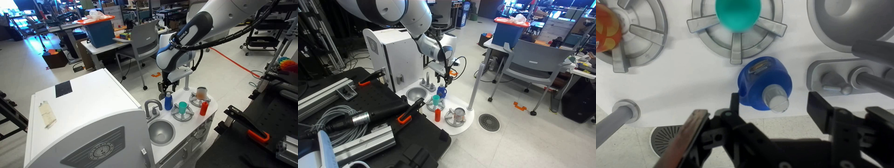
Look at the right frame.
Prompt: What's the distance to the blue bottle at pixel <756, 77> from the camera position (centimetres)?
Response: The depth is 19.3 cm.

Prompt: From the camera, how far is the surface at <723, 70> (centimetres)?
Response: Maybe 27.9 cm.

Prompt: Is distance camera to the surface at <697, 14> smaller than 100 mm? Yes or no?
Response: no

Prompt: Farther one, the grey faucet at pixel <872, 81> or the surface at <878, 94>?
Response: The surface at <878, 94> is farther.

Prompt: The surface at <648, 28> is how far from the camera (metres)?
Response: I'd say 0.236 m.

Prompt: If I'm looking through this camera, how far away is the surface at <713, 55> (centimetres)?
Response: I'd estimate 27.1 cm.

